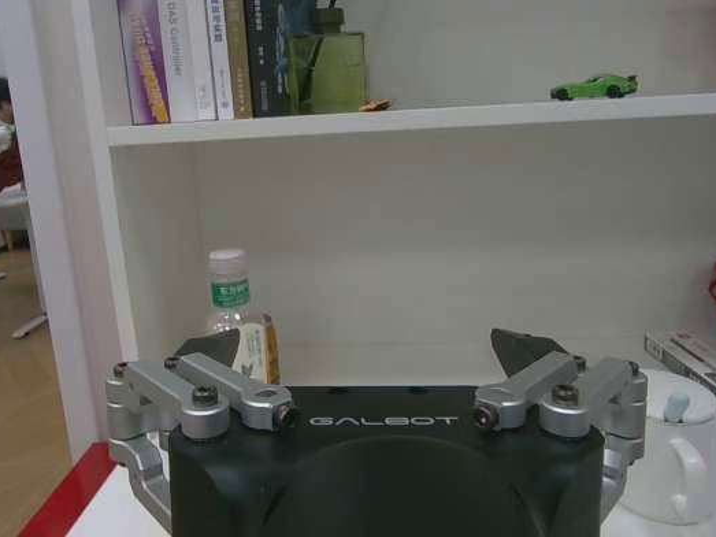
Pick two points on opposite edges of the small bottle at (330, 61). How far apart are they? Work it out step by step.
Real size ≈ 8.5 cm
Edges: (290, 61), (364, 61)
Apparent size = 364 - 290 = 74 px
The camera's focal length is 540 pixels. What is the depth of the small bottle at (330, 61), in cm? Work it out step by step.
Distance = focal length × real size / apparent size = 540 × 8.5 / 74 = 62.0 cm
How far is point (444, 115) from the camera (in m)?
0.506
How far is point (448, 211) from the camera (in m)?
0.764
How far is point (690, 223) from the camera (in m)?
0.745
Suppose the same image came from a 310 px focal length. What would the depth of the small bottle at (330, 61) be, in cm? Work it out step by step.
Distance = focal length × real size / apparent size = 310 × 8.5 / 74 = 35.6 cm
